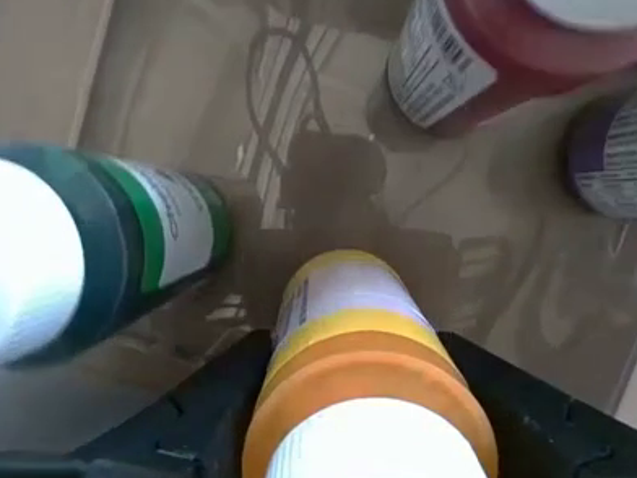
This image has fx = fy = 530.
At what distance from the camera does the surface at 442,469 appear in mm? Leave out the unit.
55

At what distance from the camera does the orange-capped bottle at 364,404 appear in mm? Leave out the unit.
65

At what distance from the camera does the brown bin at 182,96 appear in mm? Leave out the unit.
151

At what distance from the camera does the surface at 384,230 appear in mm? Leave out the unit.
154

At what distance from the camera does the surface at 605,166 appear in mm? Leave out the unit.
132

